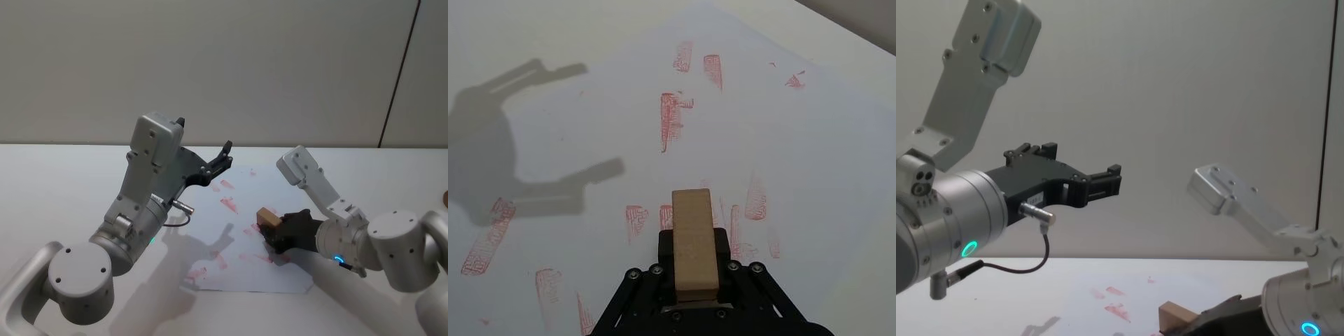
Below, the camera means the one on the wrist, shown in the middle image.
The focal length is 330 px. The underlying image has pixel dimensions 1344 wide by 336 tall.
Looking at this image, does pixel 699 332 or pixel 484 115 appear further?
pixel 484 115

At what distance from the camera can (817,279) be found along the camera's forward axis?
18.3 cm

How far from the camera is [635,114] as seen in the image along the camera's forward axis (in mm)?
221

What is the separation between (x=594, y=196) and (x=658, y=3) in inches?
6.69

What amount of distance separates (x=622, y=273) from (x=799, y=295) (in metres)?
0.097

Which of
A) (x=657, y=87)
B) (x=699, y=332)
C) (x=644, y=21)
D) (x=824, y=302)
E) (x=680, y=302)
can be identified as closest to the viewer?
(x=699, y=332)

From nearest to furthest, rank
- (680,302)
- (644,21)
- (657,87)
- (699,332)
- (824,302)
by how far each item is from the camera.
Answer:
(699,332), (680,302), (824,302), (657,87), (644,21)

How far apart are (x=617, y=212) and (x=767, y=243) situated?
8.8cm

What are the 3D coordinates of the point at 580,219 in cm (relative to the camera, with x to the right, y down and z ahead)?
(-5.1, 2.9, 19.1)

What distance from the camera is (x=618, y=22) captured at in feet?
0.837

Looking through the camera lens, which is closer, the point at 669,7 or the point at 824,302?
the point at 824,302

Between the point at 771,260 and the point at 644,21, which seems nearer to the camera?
the point at 771,260

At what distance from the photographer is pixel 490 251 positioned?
7.19 inches

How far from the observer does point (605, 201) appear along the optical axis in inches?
7.72

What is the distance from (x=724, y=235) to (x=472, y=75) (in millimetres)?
202

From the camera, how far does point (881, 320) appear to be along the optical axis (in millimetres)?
175

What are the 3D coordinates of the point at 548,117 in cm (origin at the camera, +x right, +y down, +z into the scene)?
(-8.0, -3.3, 21.8)

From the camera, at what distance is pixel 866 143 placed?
21.8 cm

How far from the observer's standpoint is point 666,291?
14.4cm

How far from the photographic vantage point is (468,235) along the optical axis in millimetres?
186

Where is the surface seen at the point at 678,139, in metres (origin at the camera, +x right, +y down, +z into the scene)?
(0.005, -0.019, 0.214)

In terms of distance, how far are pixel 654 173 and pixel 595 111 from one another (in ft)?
0.195

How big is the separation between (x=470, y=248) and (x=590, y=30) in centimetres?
16.9
